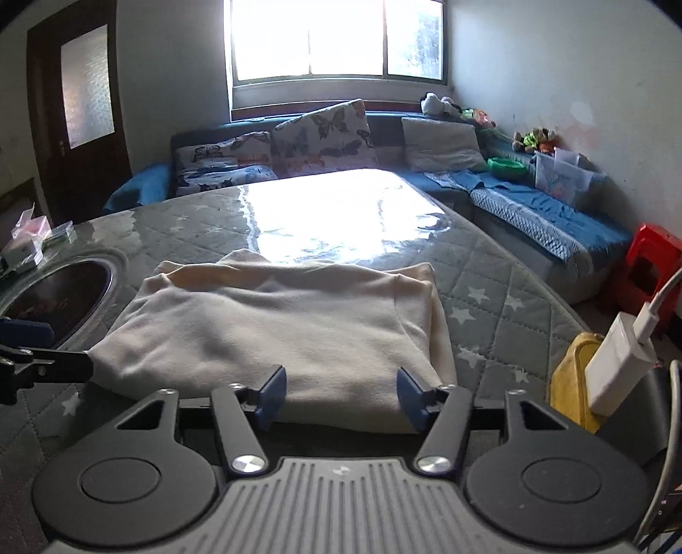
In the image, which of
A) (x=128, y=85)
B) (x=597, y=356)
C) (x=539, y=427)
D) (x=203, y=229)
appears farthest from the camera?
(x=128, y=85)

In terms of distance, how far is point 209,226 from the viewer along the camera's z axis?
1.426 ft

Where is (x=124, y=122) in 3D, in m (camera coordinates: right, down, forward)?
(-1.504, -1.202, 1.581)

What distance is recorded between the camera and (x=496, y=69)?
6.260ft

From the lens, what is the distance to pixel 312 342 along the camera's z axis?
181mm

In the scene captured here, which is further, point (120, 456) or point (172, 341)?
point (172, 341)

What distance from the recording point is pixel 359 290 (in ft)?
0.79

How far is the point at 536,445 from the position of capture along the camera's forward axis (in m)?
0.06

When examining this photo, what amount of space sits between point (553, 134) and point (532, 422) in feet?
7.75

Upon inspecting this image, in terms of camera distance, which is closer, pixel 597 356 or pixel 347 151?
pixel 597 356

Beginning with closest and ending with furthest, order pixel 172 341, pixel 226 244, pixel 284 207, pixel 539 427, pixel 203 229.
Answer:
pixel 539 427, pixel 172 341, pixel 226 244, pixel 203 229, pixel 284 207

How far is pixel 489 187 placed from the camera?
1596 mm

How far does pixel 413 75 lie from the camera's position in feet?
8.28

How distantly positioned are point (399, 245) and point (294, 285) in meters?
0.16

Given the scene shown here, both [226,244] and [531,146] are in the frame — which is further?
[531,146]

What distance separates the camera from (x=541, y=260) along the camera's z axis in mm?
1221

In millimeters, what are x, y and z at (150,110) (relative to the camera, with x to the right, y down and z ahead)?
(-1293, -1258, 1605)

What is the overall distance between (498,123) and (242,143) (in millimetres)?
2029

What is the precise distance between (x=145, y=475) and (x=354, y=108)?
7.116 ft

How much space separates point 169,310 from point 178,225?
286 mm

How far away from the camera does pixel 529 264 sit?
130.8cm

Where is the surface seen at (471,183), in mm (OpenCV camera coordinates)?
(758, -650, 1657)

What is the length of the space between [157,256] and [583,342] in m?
0.46
